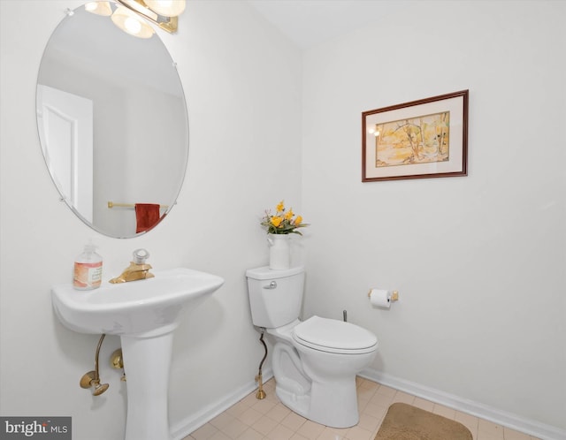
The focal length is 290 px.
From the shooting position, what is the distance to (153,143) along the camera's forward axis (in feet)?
4.48

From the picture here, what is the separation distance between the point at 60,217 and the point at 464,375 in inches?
84.2

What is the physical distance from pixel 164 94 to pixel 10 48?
54 cm

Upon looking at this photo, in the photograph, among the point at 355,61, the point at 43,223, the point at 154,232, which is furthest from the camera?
the point at 355,61

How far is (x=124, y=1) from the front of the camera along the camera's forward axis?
1222 mm

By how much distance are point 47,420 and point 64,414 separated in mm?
49

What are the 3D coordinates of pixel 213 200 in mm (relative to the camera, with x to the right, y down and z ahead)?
(-383, -110, 1605)

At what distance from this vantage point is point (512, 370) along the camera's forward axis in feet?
5.04

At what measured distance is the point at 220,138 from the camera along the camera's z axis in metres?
1.64

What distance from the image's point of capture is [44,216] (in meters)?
1.03

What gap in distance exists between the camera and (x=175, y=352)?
1425 mm

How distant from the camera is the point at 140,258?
1.21 metres

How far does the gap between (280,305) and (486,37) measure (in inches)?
74.8

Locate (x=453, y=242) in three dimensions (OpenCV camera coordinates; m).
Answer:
(0.99, 0.13, 1.69)

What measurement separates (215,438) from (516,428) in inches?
61.1

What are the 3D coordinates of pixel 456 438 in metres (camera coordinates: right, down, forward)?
(0.86, 1.08, 1.44)

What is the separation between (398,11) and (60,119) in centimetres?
199

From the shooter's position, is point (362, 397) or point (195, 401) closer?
point (195, 401)

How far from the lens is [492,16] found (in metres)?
1.57

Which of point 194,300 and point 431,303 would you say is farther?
point 431,303

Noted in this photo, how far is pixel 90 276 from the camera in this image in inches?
41.1

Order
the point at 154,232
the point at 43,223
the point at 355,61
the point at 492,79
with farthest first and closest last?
the point at 355,61, the point at 492,79, the point at 154,232, the point at 43,223
